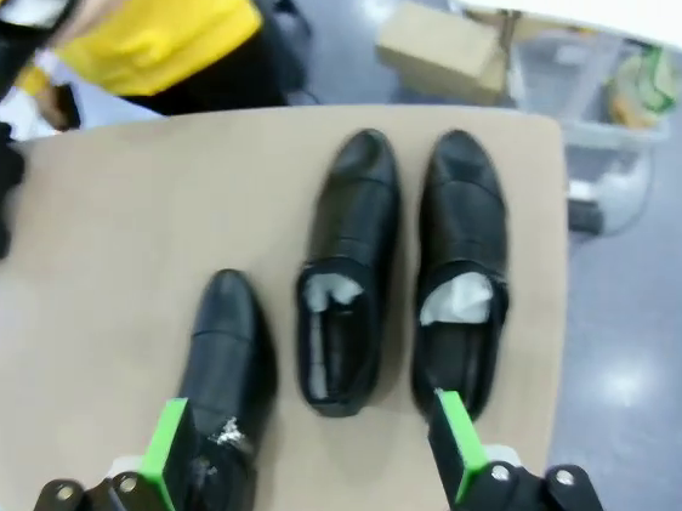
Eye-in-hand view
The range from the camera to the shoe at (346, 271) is 334 millimeters.
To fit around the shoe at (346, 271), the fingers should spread 72 millimeters.
